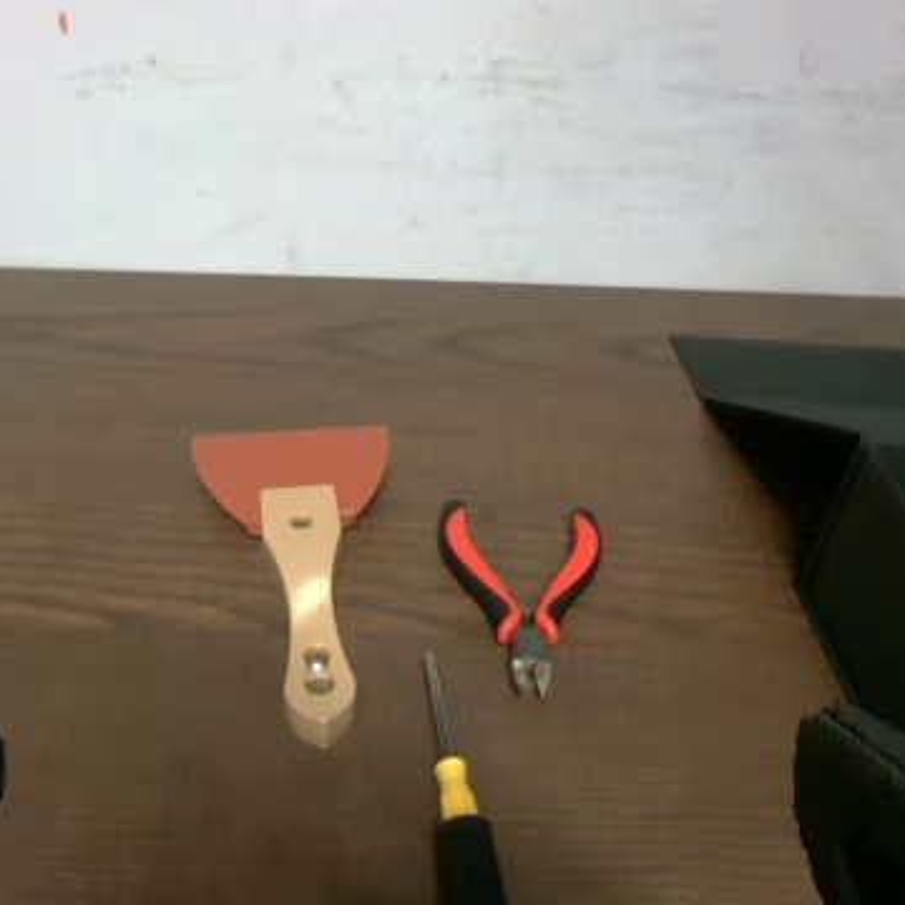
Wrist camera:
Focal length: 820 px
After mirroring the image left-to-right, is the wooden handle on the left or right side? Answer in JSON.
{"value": "right"}
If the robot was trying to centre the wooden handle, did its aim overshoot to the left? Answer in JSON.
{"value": "no"}
